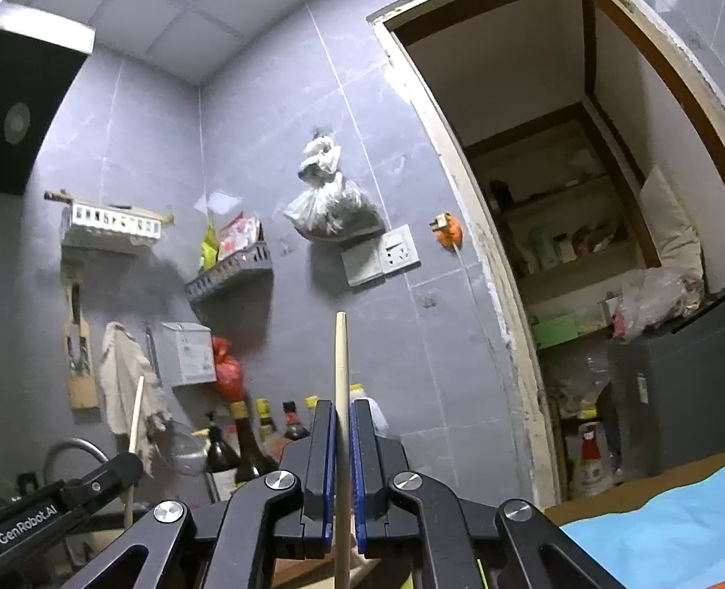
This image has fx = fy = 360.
Along the viewing direction, how far away is the spot at pixel [103, 370]? 24.4 inches
Along the viewing direction, how far away is the spot at pixel [625, 469]? 43.0 inches
Along the viewing direction, how far away is the spot at pixel [273, 205]? 37.5 inches
Along the viewing direction, how far away is the spot at pixel [529, 112]? 68.6 inches
Along the viewing direction, how far away is the spot at pixel [217, 519]? 2.6 inches
Along the viewing direction, how far away is the spot at pixel [500, 468]? 24.4 inches
